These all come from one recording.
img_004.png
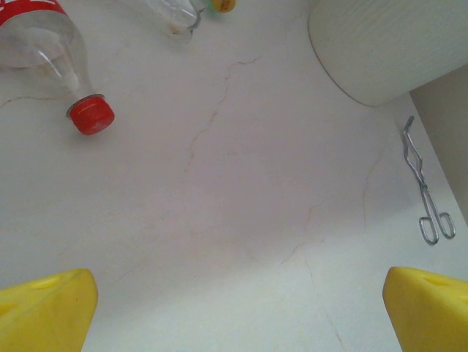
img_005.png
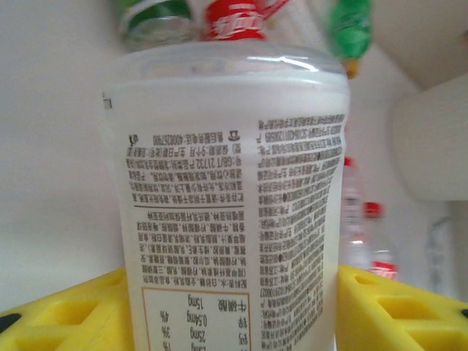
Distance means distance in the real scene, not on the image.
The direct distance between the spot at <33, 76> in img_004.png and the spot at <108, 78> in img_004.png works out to 66 millimetres.
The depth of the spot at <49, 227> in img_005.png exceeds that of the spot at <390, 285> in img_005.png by 126 millimetres.
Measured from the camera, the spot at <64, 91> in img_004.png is 220 millimetres away.
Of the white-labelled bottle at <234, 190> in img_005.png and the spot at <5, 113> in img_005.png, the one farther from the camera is the spot at <5, 113> in img_005.png.
